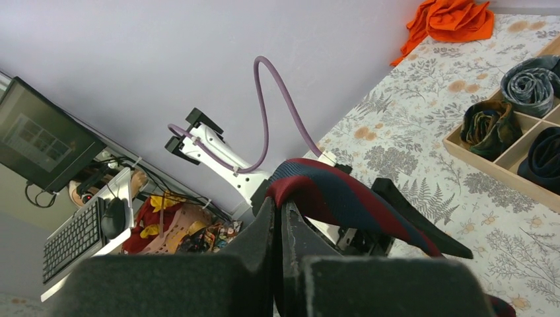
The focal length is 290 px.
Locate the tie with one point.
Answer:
[343, 198]

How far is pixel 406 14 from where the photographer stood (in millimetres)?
901

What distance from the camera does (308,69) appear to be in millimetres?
880

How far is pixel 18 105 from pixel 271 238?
0.79m

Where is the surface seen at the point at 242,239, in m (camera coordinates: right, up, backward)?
(-0.012, -0.023, -0.083)

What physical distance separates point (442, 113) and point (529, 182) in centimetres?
28.7

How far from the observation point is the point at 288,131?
0.96m

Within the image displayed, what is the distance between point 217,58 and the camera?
2.547 ft

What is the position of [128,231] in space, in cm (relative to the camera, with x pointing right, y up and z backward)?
(-35.9, -16.2, -66.0)

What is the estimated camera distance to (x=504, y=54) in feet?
2.21

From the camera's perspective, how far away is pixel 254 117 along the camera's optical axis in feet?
2.94

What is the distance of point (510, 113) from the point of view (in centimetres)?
50.6

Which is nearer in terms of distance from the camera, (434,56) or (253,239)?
(253,239)

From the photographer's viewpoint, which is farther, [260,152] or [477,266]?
[260,152]

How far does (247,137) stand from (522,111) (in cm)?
68.3

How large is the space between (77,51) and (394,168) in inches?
31.69

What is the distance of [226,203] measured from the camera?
3.317ft

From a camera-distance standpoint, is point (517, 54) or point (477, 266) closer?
point (477, 266)
